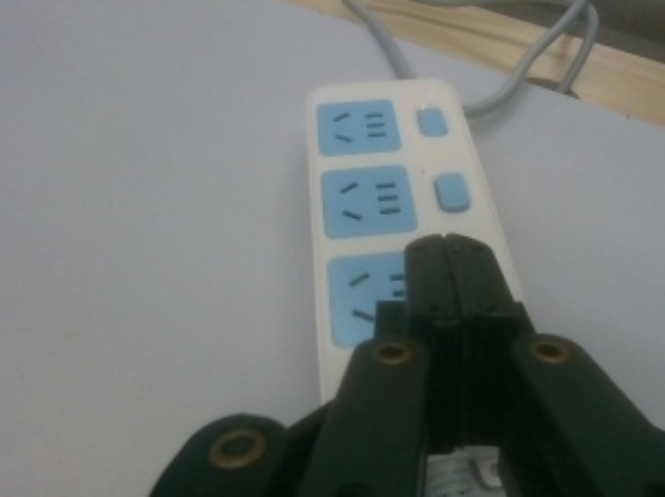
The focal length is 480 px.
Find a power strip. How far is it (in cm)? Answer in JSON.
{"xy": [400, 191], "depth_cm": 18.8}
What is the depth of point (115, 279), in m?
0.196
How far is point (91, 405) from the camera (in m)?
0.166
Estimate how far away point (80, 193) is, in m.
0.221
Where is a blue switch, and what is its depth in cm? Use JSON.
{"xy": [451, 193], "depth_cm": 18.6}
